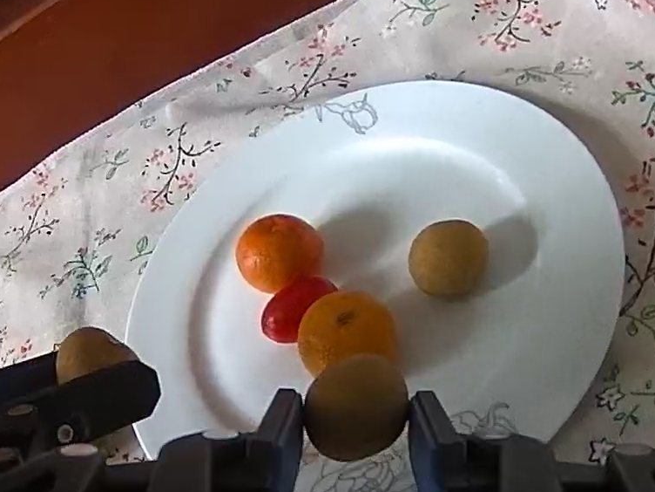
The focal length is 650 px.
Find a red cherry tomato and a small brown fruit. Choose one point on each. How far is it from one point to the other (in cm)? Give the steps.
Red cherry tomato: pixel (280, 318), depth ≈ 23.6 cm
Small brown fruit: pixel (358, 400), depth ≈ 13.8 cm
Difference in the image plane ≈ 2.9 cm
Depth difference = 23.6 - 13.8 = 9.8 cm
Total distance = sqrt(difference in the image plane^2 + depth difference^2) = sqrt(2.9^2 + 9.8^2) = 10.2 cm
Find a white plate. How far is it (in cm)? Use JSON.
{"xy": [372, 165], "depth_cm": 28.6}
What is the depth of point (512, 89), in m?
0.277
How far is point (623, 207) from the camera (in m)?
0.229
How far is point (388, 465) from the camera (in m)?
0.197
